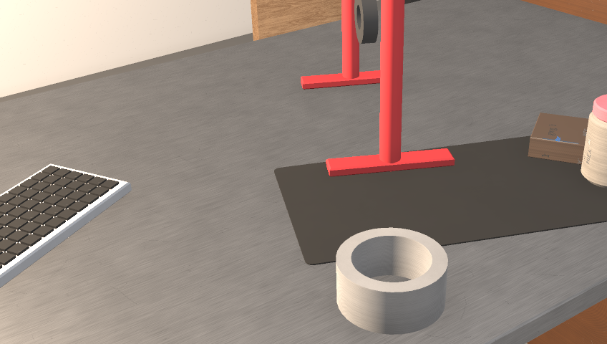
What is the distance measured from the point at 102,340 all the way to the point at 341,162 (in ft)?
1.272

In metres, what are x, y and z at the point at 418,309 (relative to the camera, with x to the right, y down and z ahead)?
(0.103, 0.123, 0.685)

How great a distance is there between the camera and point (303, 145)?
103.9 centimetres

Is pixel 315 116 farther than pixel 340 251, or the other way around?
pixel 315 116

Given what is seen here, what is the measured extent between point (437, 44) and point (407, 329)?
0.795 m

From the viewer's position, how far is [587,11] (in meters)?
1.466

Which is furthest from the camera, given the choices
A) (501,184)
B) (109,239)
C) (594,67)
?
(594,67)

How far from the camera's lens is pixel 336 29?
1.477 meters

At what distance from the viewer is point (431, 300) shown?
69.1 cm

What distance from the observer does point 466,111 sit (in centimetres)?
111.7

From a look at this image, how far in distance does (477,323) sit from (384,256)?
114 millimetres

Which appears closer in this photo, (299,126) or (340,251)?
(340,251)

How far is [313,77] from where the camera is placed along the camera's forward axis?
4.014ft

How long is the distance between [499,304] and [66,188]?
52.9 centimetres

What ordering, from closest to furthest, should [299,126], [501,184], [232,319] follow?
[232,319] < [501,184] < [299,126]

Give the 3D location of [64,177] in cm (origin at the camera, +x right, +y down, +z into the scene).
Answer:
(-29.8, 0.7, 95.2)

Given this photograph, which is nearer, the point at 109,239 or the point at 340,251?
the point at 340,251

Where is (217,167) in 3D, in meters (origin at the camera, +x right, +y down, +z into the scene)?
(-0.112, -0.006, 0.994)

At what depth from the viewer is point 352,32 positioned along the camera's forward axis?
3.854ft

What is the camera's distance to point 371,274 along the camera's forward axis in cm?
76.9

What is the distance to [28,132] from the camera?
1.110 metres

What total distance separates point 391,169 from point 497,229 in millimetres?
173

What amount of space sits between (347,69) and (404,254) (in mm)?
511
